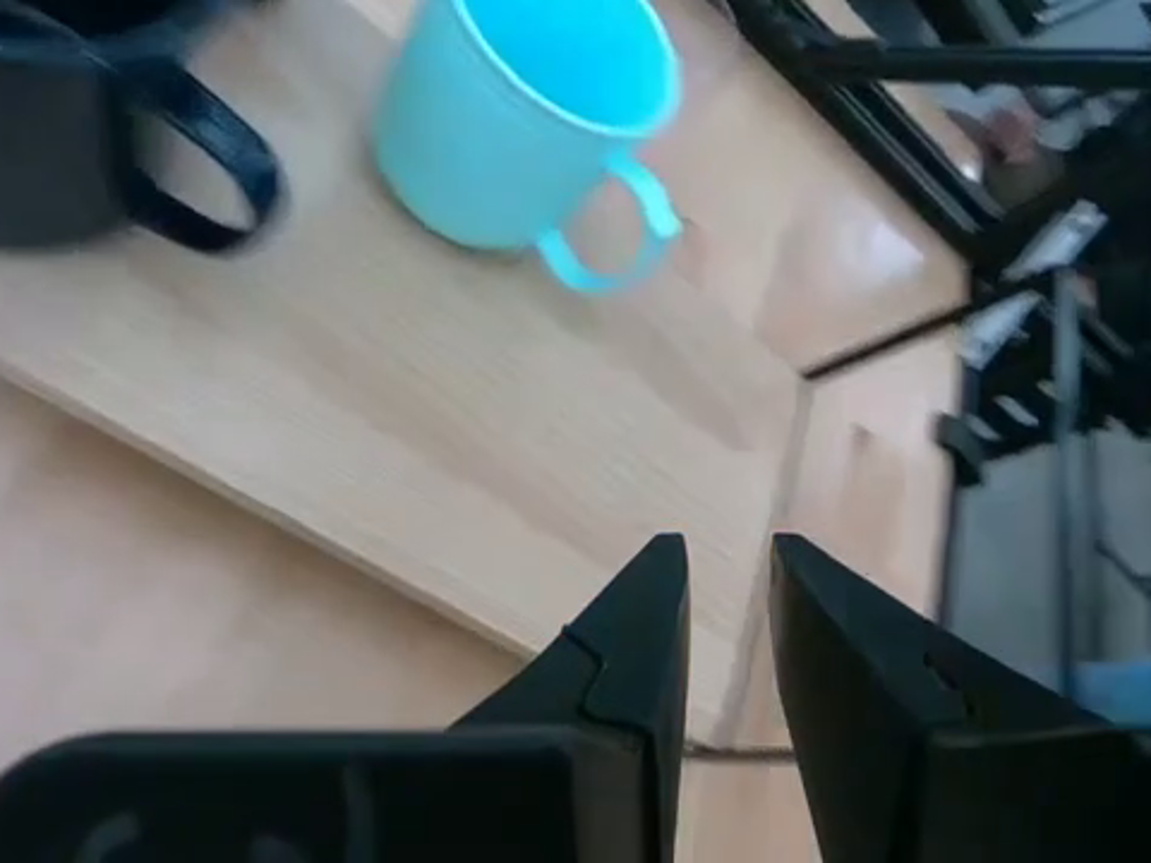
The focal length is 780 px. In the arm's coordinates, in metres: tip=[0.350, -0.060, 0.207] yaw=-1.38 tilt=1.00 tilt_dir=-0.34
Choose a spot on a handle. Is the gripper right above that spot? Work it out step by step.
Handle: at (663, 226)
Spot straight below the gripper: (309, 718)
Gap right in the image ≈ 0.051 m
Gap up in the image ≈ 0.150 m
Image right, in the arm's axes = (cos(yaw), sin(yaw)) = (cos(-1.38), sin(-1.38)) = (0.190, -0.982)
Image up, in the arm's axes = (-sin(yaw), cos(yaw)) = (0.982, 0.190)
Move = gap right × image right + gap up × image up = 0.051 × (0.190, -0.982) + 0.150 × (0.982, 0.190) = (0.157, -0.022) m
Goal = tip + move = (0.350, -0.060) + (0.157, -0.022) = (0.507, -0.082) m
Length of the move = √(0.157² + (-0.022)²) = 0.159 m
Lined up (within 0.02 m)? 0.159 ≥ 0.02, so no
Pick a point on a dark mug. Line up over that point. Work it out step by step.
Dark mug: at (34, 80)
Spot straight below the gripper: (309, 718)
Gap right in the image ≈ -0.108 m
Gap up in the image ≈ 0.103 m
Image right, in the arm's axes = (cos(yaw), sin(yaw)) = (cos(-1.38), sin(-1.38)) = (0.190, -0.982)
Image up, in the arm's axes = (-sin(yaw), cos(yaw)) = (0.982, 0.190)
Move = gap right × image right + gap up × image up = -0.108 × (0.190, -0.982) + 0.103 × (0.982, 0.190) = (0.081, 0.126) m
Goal = tip + move = (0.350, -0.060) + (0.081, 0.126) = (0.431, 0.066) m
Length of the move = √(0.081² + 0.126²) = 0.150 m
Lined up to begin with (within 0.02 m)? 0.150 ≥ 0.02, so no
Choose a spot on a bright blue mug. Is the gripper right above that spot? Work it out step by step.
Bright blue mug: at (562, 63)
Spot straight below the gripper: (309, 718)
Gap right in the image ≈ 0.018 m
Gap up in the image ≈ 0.226 m
Image right, in the arm's axes = (cos(yaw), sin(yaw)) = (cos(-1.38), sin(-1.38)) = (0.190, -0.982)
Image up, in the arm's axes = (-sin(yaw), cos(yaw)) = (0.982, 0.190)
Move = gap right × image right + gap up × image up = 0.018 × (0.190, -0.982) + 0.226 × (0.982, 0.190) = (0.225, 0.025) m
Goal = tip + move = (0.350, -0.060) + (0.225, 0.025) = (0.575, -0.035) m
Length of the move = √(0.225² + 0.025²) = 0.226 m
Lined up (within 0.02 m)? 0.226 ≥ 0.02, so no
